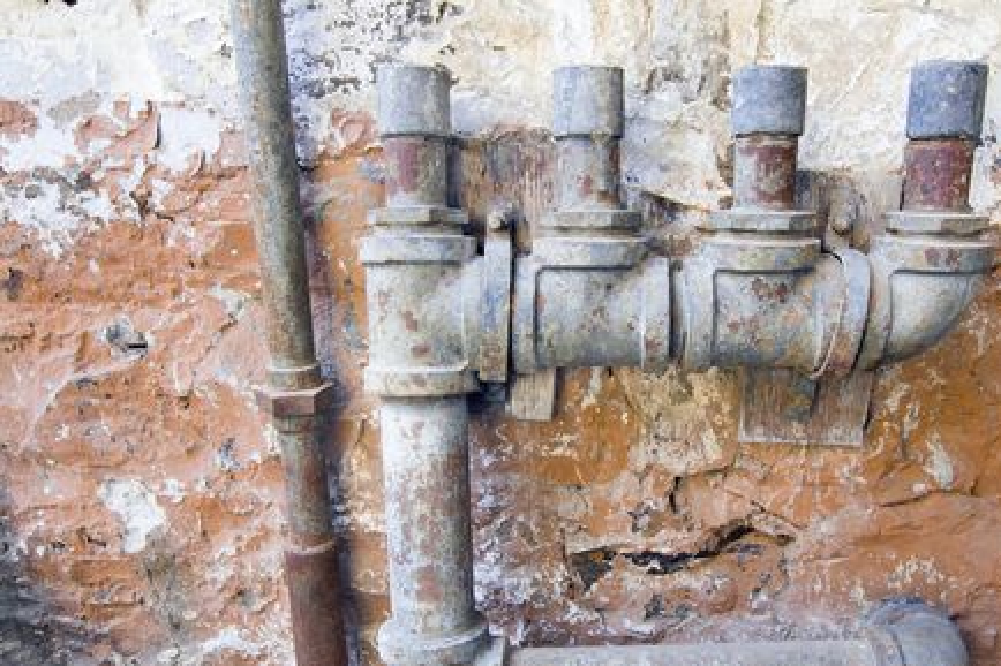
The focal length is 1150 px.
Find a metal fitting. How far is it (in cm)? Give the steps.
Pixel: (589, 250)
Edge pixels: (586, 67), (591, 365)
Size in pixels = sqrt((591 - 586)**2 + (365 - 67)**2) = 298 px
Physical size ~ 21.7 cm
Depth = focal length * physical size / size in pixels = 1150 * 21.7 / 298 = 83.7 cm
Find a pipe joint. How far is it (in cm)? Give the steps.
Pixel: (923, 282)
Edge pixels: (872, 367), (962, 215)
Size in pixels = sqrt((962 - 872)**2 + (367 - 215)**2) = 177 px
Physical size ~ 13.2 cm
Depth = focal length * physical size / size in pixels = 1150 * 13.2 / 177 = 85.8 cm
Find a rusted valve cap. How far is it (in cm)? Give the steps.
Pixel: (946, 100)
Edge pixels: (916, 139), (976, 63)
Size in pixels = sqrt((976 - 916)**2 + (139 - 63)**2) = 97 px
Physical size ~ 7.0 cm
Depth = focal length * physical size / size in pixels = 1150 * 7.0 / 97 = 83.0 cm
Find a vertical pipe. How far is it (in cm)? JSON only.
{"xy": [423, 383], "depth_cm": 84.6}
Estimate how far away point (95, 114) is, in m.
0.908
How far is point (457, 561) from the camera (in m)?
0.895
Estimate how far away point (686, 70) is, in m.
0.907
